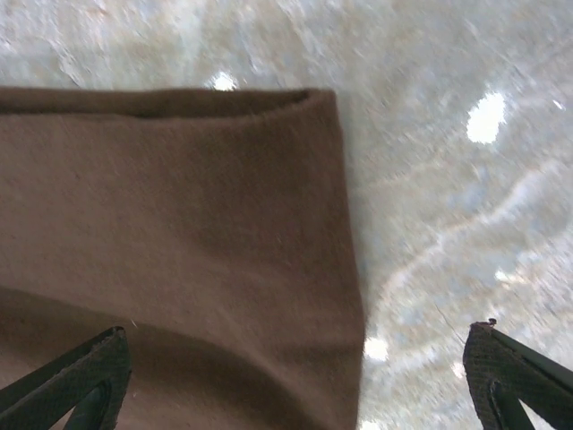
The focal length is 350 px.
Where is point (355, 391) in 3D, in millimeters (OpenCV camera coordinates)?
(27, 73, 146)

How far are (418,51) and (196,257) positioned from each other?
0.110m

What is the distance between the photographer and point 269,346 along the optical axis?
14.9 centimetres

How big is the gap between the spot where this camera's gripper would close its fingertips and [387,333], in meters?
0.055

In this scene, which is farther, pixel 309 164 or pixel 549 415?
pixel 309 164

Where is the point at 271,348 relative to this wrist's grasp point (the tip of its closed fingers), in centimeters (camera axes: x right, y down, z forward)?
(-1.0, 2.2, 5.4)

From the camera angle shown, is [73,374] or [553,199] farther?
[553,199]

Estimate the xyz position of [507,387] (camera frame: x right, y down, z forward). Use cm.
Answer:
(4.8, 3.8, 7.6)

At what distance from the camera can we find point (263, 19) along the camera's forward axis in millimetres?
116

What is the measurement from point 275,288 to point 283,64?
0.083m

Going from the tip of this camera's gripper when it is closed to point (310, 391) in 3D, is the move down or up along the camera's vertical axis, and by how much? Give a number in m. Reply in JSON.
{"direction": "down", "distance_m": 0.041}

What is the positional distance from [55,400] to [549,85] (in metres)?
0.143

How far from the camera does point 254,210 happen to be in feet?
0.432

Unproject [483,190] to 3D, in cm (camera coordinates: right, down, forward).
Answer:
(6.2, -0.8, 11.2)

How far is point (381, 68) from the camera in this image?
0.361 ft

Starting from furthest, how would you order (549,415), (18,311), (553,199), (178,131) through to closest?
(18,311) > (178,131) > (553,199) > (549,415)

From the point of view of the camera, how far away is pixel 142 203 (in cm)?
14.2

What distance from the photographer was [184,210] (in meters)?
0.139

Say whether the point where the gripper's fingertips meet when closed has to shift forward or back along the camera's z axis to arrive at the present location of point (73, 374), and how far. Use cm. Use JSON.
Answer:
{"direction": "back", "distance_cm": 2.4}

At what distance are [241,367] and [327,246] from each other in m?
0.072

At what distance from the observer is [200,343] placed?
0.521ft

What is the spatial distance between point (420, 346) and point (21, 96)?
0.635ft

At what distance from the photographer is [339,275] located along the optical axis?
13.2 cm

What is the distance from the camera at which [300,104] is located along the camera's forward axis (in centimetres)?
11.9

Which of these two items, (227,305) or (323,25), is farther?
(227,305)

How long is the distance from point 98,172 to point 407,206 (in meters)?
0.121

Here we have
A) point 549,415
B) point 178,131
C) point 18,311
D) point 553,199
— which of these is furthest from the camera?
point 18,311
